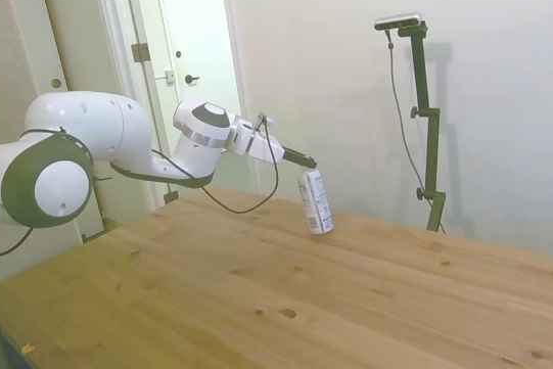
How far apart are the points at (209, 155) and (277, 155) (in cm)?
15.0
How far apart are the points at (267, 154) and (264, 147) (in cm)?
1.7
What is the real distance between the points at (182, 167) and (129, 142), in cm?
19.3
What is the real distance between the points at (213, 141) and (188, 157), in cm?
6.3
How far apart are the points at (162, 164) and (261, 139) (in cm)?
21.7
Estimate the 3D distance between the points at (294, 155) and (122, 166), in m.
0.410
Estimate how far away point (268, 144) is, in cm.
88.2
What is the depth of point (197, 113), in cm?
83.5
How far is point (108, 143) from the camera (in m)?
0.641
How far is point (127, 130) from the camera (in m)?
0.650
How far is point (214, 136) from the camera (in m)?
0.832
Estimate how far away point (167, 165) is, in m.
0.812
